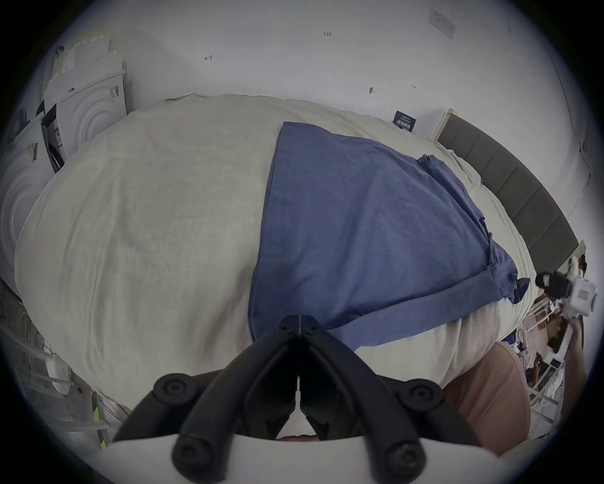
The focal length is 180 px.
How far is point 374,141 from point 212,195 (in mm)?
437

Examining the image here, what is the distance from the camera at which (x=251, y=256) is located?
0.165m

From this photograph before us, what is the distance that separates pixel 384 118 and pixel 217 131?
43.14 inches

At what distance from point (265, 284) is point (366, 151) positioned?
37.0cm

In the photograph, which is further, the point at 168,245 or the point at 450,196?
the point at 450,196

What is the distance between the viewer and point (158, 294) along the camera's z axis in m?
0.123

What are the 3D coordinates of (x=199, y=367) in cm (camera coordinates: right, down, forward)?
(-8.0, 9.7, 10.1)

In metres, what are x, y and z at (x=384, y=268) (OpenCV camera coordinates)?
(0.091, 0.029, 0.183)

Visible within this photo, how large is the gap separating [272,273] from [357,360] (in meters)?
0.110

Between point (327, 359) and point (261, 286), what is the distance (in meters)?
0.096

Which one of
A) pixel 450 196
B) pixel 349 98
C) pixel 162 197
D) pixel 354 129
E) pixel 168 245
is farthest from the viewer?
pixel 349 98

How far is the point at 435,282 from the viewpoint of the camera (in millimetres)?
185

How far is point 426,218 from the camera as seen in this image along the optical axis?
258 millimetres

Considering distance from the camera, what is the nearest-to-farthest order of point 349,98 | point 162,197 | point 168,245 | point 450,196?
point 168,245 → point 162,197 → point 450,196 → point 349,98

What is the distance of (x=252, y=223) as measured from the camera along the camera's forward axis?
0.189m

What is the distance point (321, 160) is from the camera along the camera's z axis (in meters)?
0.293

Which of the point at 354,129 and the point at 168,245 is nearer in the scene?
the point at 168,245

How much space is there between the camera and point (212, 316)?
127 millimetres

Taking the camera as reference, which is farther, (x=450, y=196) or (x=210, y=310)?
(x=450, y=196)

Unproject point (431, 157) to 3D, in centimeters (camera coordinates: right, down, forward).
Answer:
(40.8, -27.1, 42.5)

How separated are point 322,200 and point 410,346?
0.663 feet

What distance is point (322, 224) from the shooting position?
0.203m

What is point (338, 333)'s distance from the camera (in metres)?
0.130
